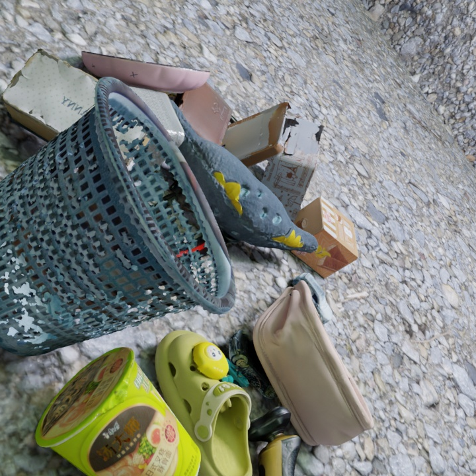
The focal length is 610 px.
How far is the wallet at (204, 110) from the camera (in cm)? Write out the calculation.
Edge pixels: (184, 92), (221, 144)
True size ~ 10.4 cm
Size in pixels = sqrt((221 - 184)**2 + (144 - 92)**2) = 64 px
Distance from the camera = focal length * true size / size in pixels = 610 * 10.4 / 64 = 99.1 cm
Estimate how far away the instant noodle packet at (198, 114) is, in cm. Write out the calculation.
Edge pixels: (184, 92), (222, 144)
True size ~ 10.9 cm
Size in pixels = sqrt((222 - 184)**2 + (144 - 92)**2) = 64 px
Distance from the camera = focal length * true size / size in pixels = 610 * 10.9 / 64 = 103.9 cm
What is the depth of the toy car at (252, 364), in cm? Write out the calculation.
Edge pixels: (238, 330), (269, 398)
True size ~ 9.7 cm
Size in pixels = sqrt((269 - 238)**2 + (398 - 330)**2) = 75 px
Distance from the camera = focal length * true size / size in pixels = 610 * 9.7 / 75 = 78.9 cm
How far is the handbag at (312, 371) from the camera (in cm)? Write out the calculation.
Edge pixels: (284, 289), (346, 442)
True size ~ 23.0 cm
Size in pixels = sqrt((346 - 284)**2 + (442 - 289)**2) = 165 px
Distance from the camera = focal length * true size / size in pixels = 610 * 23.0 / 165 = 85.0 cm
